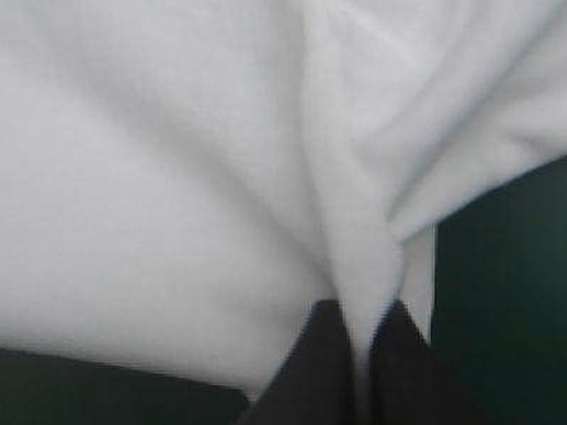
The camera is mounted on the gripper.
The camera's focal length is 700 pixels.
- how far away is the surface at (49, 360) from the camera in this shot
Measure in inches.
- The surface at (49, 360) sits about 6.9 inches away.
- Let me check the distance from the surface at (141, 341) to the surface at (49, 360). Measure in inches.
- Close to 1.6 inches.
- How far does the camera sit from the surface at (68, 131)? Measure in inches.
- Roughly 5.9 inches from the viewpoint.
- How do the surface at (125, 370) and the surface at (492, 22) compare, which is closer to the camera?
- the surface at (492, 22)
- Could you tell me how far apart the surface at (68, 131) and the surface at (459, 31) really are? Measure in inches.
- About 3.3 inches.
